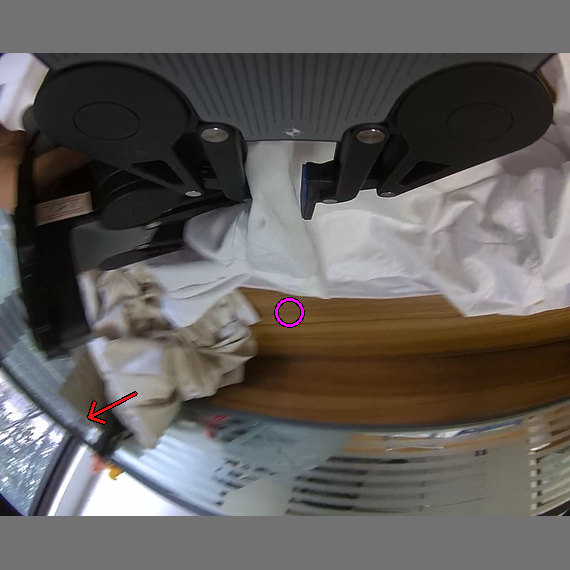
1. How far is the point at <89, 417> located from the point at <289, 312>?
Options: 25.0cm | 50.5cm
50.5cm
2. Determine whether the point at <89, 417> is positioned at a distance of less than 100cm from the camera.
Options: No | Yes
Yes
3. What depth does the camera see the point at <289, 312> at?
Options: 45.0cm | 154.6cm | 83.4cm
45.0cm
